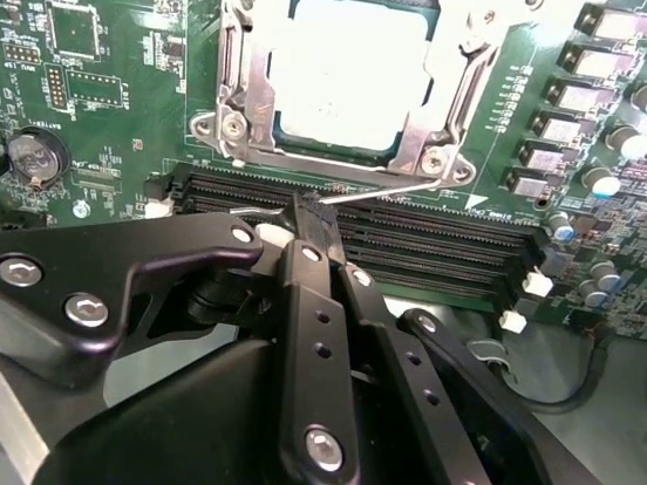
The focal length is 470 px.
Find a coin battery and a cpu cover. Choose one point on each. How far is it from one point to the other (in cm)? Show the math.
Coin battery: at (36, 156), depth ~ 17.9 cm
Cpu cover: at (472, 76), depth ~ 14.1 cm
Difference in the image plane ~ 15.4 cm
Depth difference = 17.9 - 14.1 = 3.8 cm
Straight-line distance = sqrt(difference in the image plane**2 + depth difference**2) = sqrt(15.4**2 + 3.8**2) = 15.9 cm
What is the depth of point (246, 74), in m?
0.148
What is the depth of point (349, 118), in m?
0.151
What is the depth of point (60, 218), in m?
0.205
